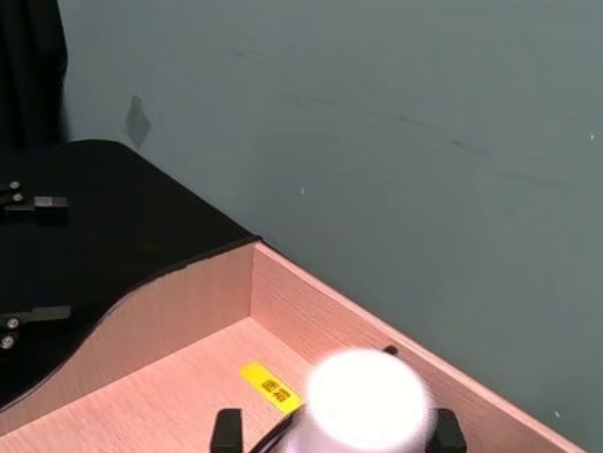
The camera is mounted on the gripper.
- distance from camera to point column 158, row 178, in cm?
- 70 cm
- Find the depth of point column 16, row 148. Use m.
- 0.88 m
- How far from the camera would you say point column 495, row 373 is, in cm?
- 41 cm
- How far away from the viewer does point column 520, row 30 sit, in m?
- 0.33 m
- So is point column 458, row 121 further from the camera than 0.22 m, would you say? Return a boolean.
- true
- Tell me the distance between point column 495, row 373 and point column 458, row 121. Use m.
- 0.20 m
